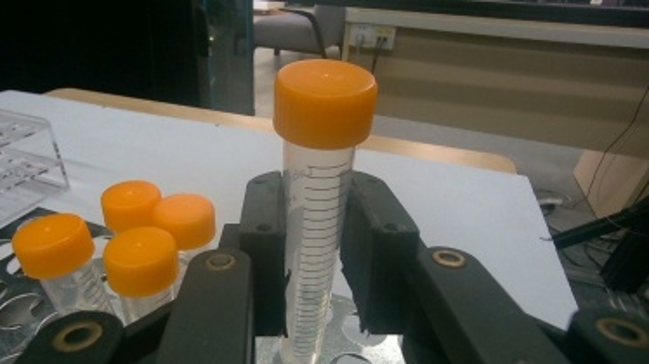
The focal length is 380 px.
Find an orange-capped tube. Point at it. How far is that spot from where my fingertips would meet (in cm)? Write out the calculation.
Where the fingertips would meet: at (315, 230), depth ≈ 11.2 cm
Orange-capped tube: at (129, 200), depth ≈ 13.3 cm
Ahead = object depth - fingertip depth = 13.3 - 11.2 = 2.1 cm
Right of the fingertips ≈ -6.4 cm
Down from the fingertips ≈ -0.9 cm
Straight-line distance = √(ahead² + right² + down²) = √(2.1² + (-6.4)² + (-0.9)²) = 6.8 cm
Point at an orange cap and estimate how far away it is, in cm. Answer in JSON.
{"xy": [325, 91], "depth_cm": 7.0}
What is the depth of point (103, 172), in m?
0.41
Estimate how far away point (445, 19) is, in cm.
133.8
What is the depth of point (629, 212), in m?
1.19
